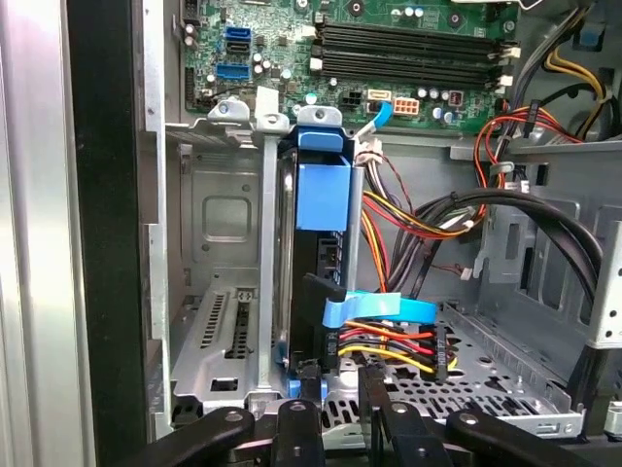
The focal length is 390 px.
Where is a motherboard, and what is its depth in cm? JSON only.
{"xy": [431, 57], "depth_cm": 28.8}
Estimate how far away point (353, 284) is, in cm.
17.3
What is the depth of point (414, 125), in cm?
30.0
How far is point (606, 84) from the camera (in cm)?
32.4
